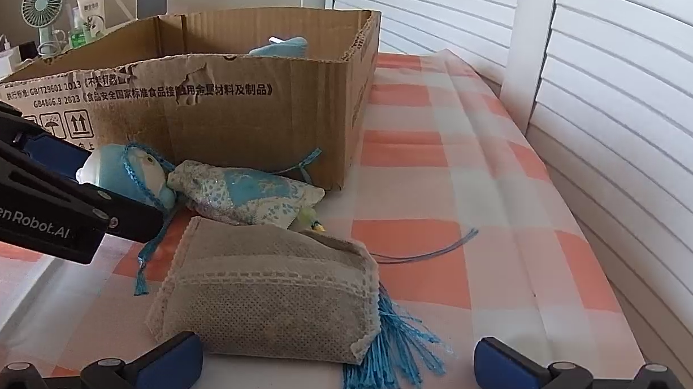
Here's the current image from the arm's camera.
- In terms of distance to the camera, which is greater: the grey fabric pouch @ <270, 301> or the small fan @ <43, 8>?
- the small fan
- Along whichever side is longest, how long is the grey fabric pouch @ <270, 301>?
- approximately 3.3 in
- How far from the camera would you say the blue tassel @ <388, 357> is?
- approximately 5.8 in
